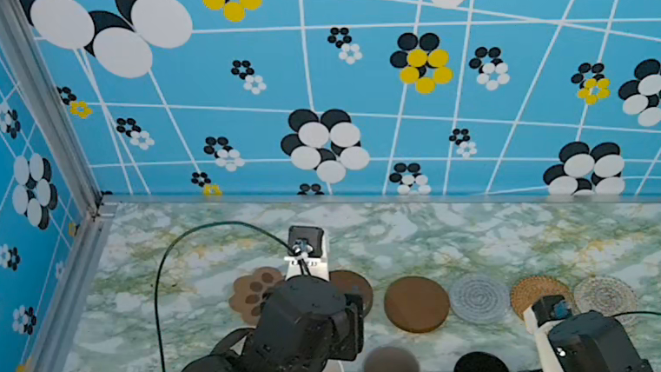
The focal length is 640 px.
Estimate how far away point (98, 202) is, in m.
1.26
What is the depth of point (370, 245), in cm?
116.4
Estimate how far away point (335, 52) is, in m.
1.04
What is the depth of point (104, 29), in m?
1.00
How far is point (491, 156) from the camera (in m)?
1.21
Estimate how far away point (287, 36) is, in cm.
100.8
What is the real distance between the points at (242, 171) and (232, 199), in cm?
6.0
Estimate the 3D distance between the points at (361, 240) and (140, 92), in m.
0.46
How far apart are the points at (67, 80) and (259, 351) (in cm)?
75.4
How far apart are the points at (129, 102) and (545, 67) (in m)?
0.71
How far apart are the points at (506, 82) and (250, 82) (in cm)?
43.3
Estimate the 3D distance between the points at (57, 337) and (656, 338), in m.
0.98
